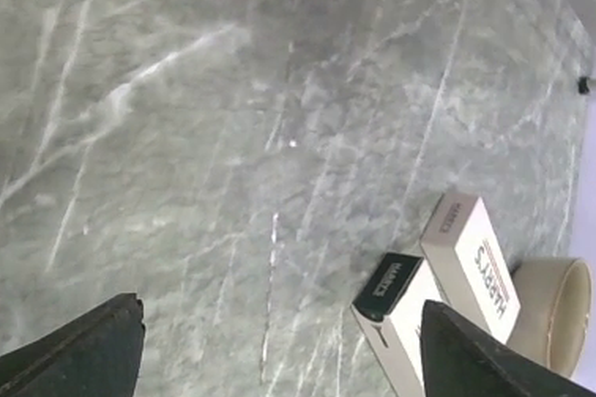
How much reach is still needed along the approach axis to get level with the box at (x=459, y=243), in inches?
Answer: 9.1 in
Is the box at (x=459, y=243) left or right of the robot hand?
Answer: Right
